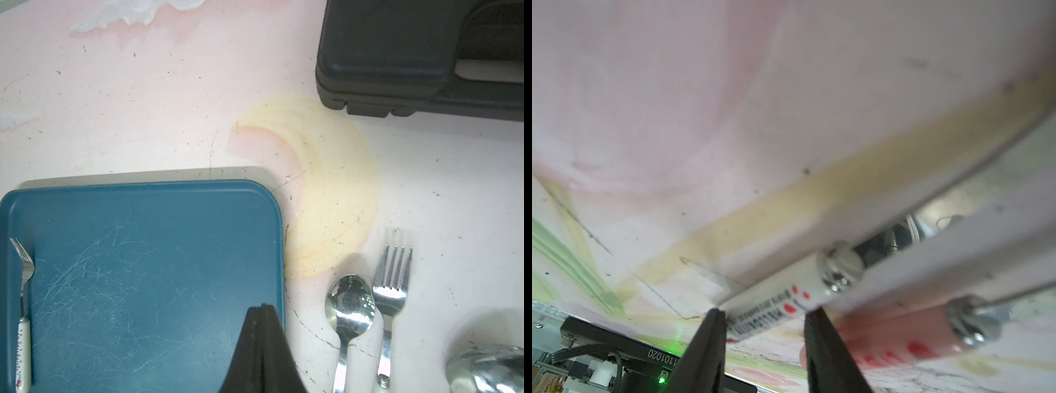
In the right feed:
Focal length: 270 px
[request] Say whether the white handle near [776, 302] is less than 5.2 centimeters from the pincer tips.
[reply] yes
